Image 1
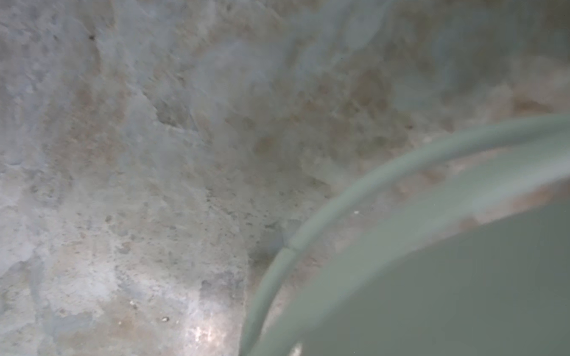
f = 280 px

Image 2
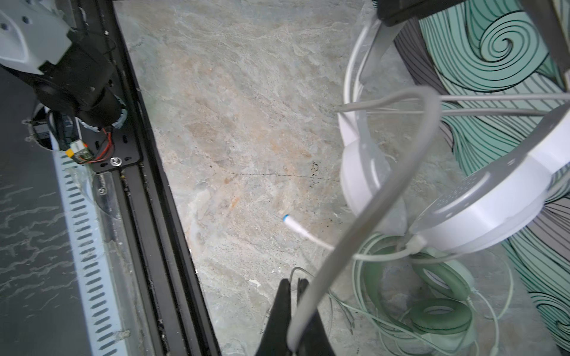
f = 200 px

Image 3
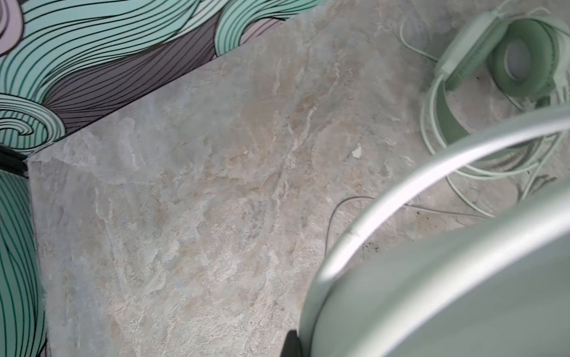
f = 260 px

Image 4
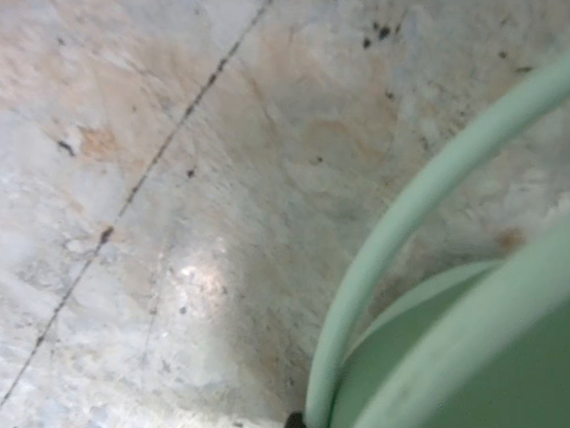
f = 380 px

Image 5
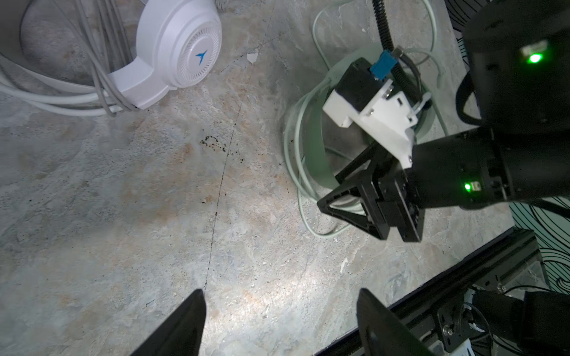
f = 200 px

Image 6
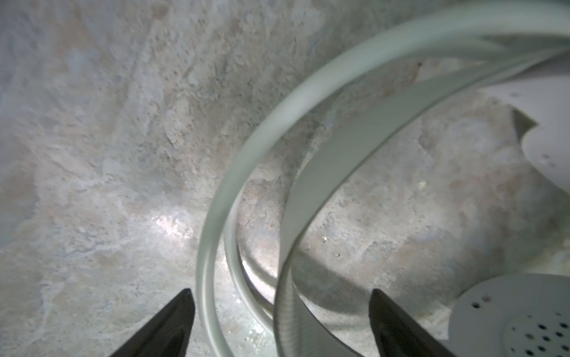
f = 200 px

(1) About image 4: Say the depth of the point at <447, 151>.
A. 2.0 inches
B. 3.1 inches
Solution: B
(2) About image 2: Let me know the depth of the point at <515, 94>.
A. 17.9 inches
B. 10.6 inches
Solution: A
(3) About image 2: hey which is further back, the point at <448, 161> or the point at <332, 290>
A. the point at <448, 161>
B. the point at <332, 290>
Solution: A
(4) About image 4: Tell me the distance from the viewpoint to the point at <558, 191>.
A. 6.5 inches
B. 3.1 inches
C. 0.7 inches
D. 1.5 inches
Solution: B
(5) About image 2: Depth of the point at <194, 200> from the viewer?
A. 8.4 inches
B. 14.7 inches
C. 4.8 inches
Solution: B
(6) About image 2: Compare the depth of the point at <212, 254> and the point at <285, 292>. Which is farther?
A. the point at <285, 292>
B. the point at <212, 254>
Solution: B
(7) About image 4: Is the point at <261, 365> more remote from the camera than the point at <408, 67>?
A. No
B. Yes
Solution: B
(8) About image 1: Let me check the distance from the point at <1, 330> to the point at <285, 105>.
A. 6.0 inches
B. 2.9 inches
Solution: A
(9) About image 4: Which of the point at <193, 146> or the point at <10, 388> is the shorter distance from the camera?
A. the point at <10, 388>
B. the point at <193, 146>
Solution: B
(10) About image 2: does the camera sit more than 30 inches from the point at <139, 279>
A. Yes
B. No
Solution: B
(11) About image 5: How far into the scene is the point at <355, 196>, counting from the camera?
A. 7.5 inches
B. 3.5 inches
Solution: A
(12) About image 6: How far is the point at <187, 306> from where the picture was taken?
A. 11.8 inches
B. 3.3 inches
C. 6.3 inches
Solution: B
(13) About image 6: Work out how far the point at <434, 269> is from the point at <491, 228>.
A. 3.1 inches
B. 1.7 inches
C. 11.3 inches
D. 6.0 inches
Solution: B
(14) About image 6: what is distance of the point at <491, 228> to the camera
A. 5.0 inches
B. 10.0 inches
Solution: A
